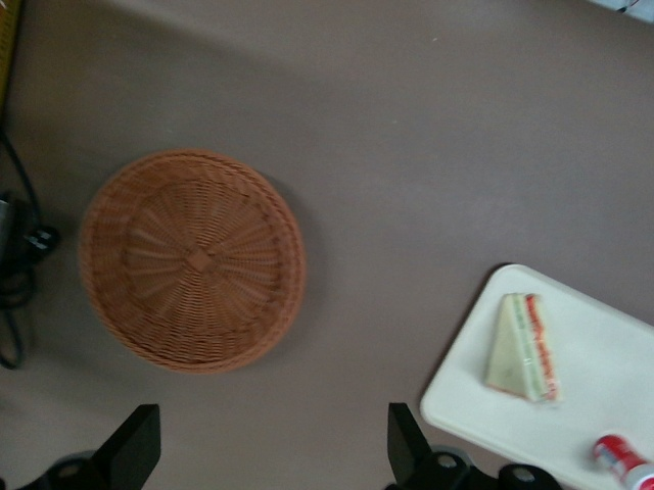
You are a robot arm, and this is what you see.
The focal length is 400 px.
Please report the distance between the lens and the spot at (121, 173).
~49 centimetres
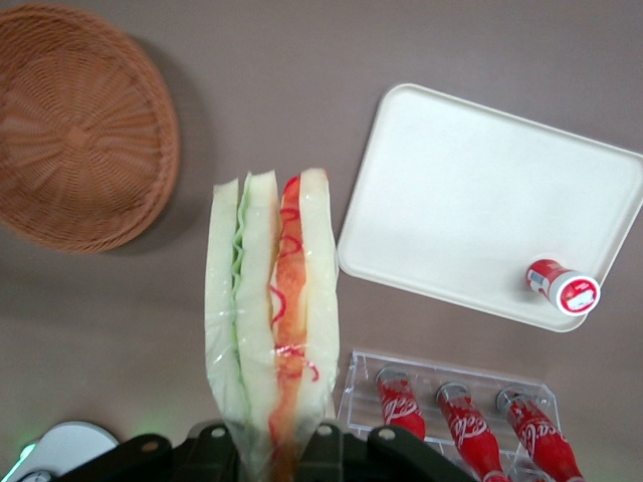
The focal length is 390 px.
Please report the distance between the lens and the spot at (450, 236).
~55 centimetres
